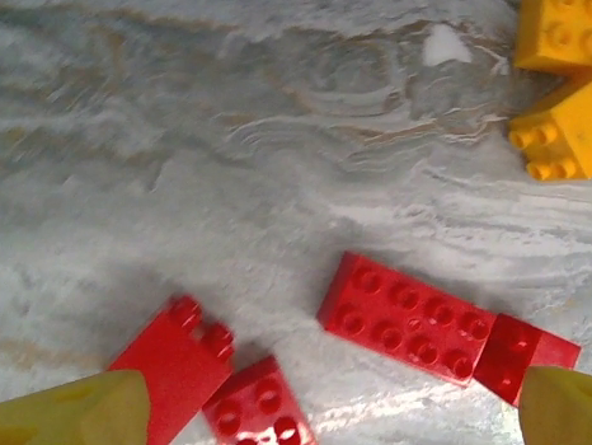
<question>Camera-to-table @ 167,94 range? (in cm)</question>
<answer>From the lens, the table @ 167,94 is about 19.3 centimetres away.</answer>
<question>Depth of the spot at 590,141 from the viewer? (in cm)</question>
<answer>The spot at 590,141 lies at roughly 18.4 centimetres from the camera.</answer>
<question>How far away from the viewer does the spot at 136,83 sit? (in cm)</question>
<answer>Relative to the camera, the spot at 136,83 sits at a depth of 19.2 centimetres.</answer>
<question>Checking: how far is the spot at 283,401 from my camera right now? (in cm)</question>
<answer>The spot at 283,401 lies at roughly 18.6 centimetres from the camera.</answer>
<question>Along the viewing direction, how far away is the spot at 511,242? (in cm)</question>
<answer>Measured from the camera, the spot at 511,242 is 21.5 centimetres away.</answer>
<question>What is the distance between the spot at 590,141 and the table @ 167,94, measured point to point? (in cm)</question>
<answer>The real-world distance between the spot at 590,141 and the table @ 167,94 is approximately 16.4 centimetres.</answer>
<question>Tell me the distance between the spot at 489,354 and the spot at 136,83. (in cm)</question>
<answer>The distance of the spot at 489,354 from the spot at 136,83 is about 17.6 centimetres.</answer>
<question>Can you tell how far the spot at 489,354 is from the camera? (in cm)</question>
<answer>The spot at 489,354 lies at roughly 20.0 centimetres from the camera.</answer>
